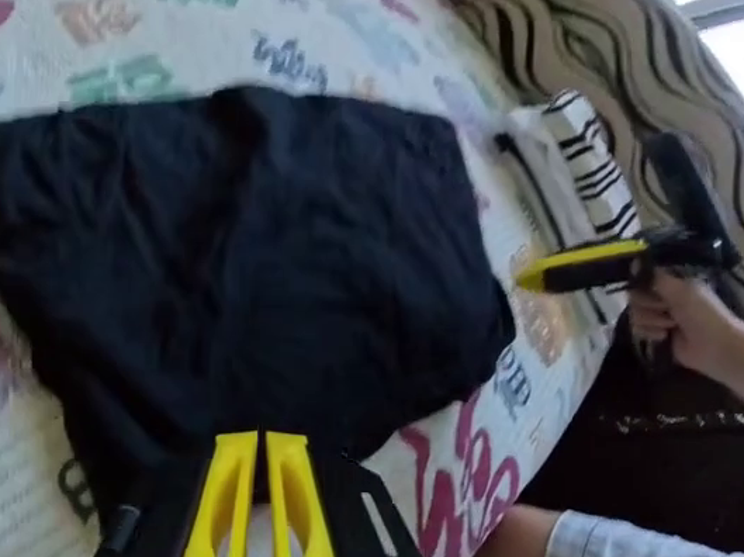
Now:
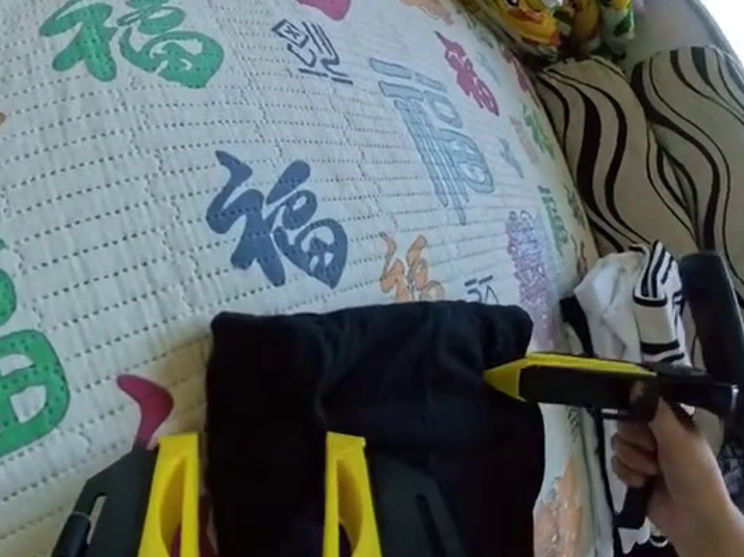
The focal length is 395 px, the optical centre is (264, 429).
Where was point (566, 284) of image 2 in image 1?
[496, 127]
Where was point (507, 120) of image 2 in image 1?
[430, 27]
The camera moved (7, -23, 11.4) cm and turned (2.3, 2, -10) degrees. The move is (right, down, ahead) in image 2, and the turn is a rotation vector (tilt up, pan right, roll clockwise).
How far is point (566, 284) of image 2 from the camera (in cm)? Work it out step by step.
Same point in image 1: (496, 127)
Lens distortion: too large to triangulate
Estimated depth ≈ 42.2 cm
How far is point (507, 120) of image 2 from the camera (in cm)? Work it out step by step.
Same point in image 1: (430, 27)
Lens distortion: too large to triangulate
Estimated depth ≈ 38.3 cm
